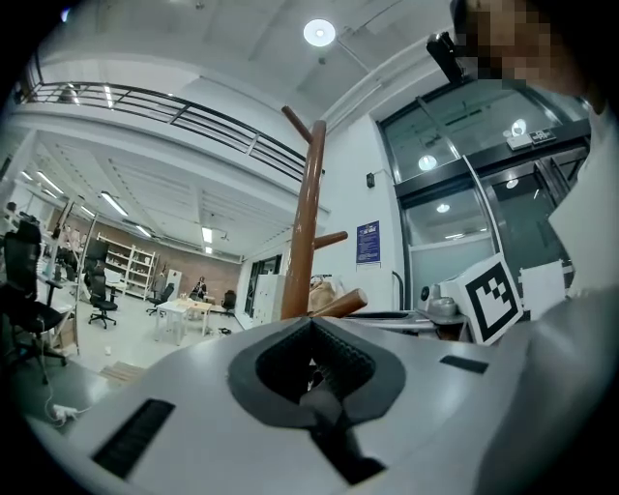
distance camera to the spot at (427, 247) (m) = 1.35
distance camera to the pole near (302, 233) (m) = 0.20
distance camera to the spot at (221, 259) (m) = 5.90
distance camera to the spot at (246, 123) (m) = 2.01
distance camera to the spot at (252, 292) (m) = 5.66
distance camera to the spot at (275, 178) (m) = 1.80
